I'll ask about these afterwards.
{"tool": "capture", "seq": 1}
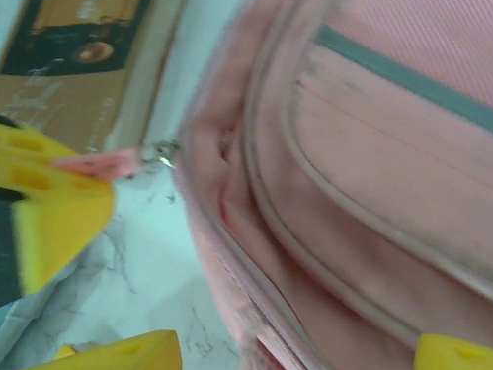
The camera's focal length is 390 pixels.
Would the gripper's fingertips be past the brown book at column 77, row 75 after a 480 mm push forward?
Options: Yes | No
Yes
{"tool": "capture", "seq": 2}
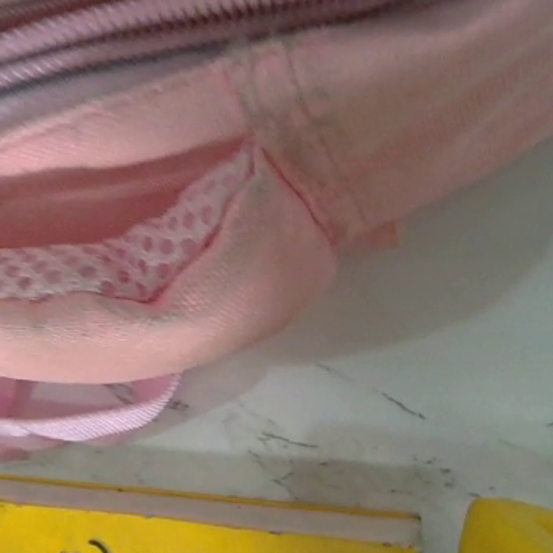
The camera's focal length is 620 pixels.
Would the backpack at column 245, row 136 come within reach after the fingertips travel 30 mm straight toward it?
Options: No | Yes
No
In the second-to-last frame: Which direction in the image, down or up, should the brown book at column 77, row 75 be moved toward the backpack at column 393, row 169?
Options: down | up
down
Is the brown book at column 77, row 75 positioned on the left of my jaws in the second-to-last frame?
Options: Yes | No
Yes
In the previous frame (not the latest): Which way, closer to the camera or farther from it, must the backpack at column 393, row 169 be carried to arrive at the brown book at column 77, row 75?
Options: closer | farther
farther
